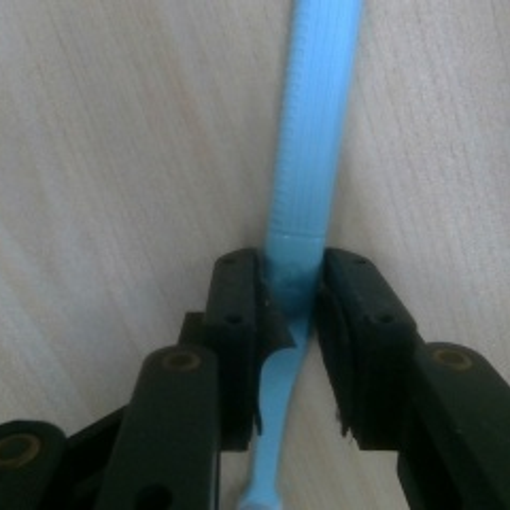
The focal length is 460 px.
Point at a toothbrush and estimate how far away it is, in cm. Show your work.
Position in the image: (319, 158)
Edge pixels: (266, 250), (322, 258)
Span in pixels = √((322 − 266)² + (258 − 250)²) = 57 px
Actual span ≈ 1.1 cm
Depth = focal length × actual span / span in pixels = 460 × 1.1 / 57 = 8.9 cm
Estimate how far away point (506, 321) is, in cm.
11.2
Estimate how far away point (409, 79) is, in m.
0.10
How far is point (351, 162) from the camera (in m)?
0.10
